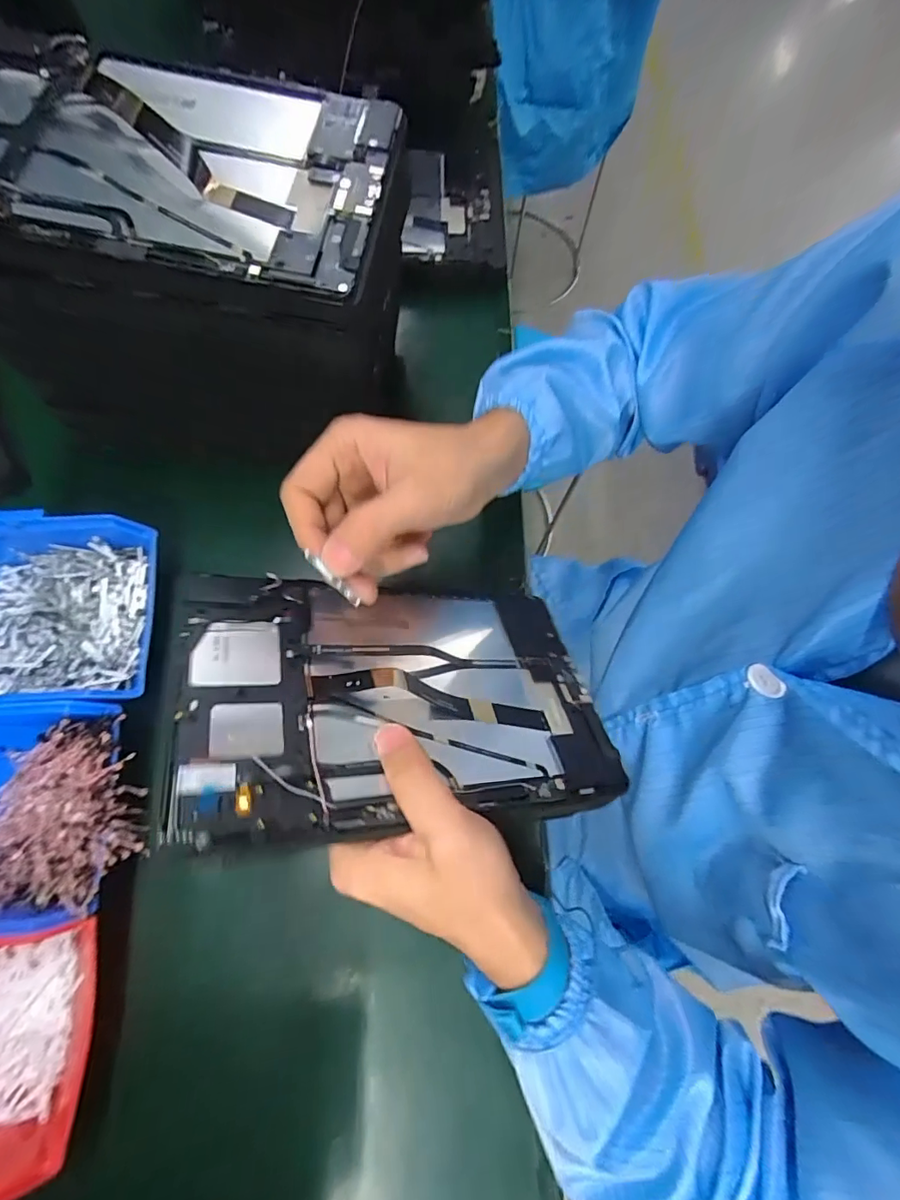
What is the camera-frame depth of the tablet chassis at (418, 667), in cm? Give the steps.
Edges: (166, 764), (628, 781)
Physical size parallel to the image plane ≈ 26.0 cm
Size in the image = sqrt((628 - 166)^2 + (781 - 764)^2) = 462 px
Focal length ≈ 510 px
Distance = focal length * physical size / size in the image = 510 * 26.0 / 462 = 28.7 cm
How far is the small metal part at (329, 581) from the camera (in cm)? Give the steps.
Edges: (303, 552), (360, 604)
Physical size parallel to the image plane ≈ 3.8 cm
Size in the image = sqrt((360 - 303)^2 + (604 - 552)^2) = 77 px
Distance = focal length * physical size / size in the image = 510 * 3.8 / 77 = 25.2 cm
